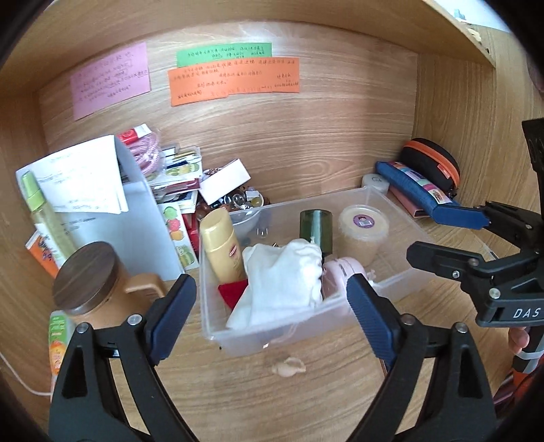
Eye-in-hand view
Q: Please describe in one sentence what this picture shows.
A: Black gripper parts are seen around a wooden cubicle-like space holding a clear plastic bin of assorted items, a brown mug, a stack of papers and packets, and colored paper notes stuck to the walls.
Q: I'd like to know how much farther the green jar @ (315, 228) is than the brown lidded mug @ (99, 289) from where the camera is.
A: 127 mm
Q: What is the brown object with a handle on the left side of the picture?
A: It is a brown mug with a lid on top.
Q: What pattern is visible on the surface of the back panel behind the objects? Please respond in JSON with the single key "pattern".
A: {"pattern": "wood grain"}
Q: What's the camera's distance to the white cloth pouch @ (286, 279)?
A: 166 mm
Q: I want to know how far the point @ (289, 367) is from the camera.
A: 161 mm
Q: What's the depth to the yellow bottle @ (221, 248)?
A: 206 mm
